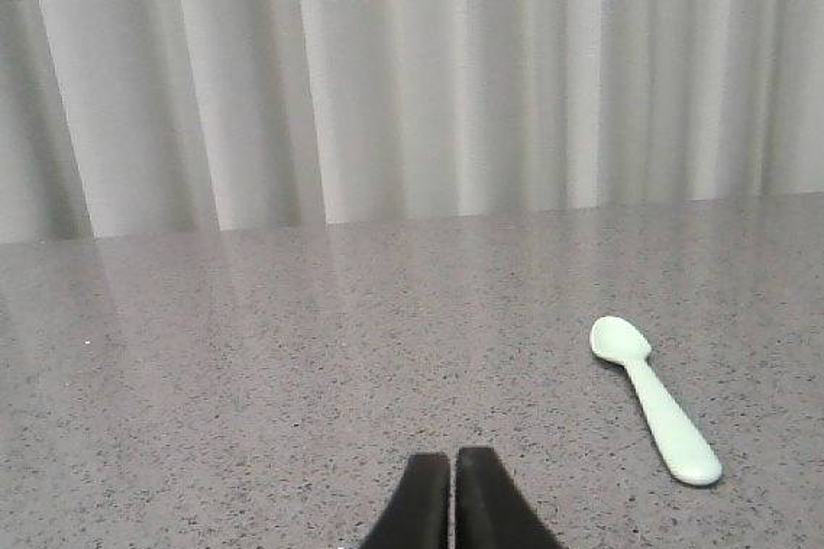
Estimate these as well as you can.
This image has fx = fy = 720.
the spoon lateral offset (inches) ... 4.2 right
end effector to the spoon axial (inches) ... 11.3
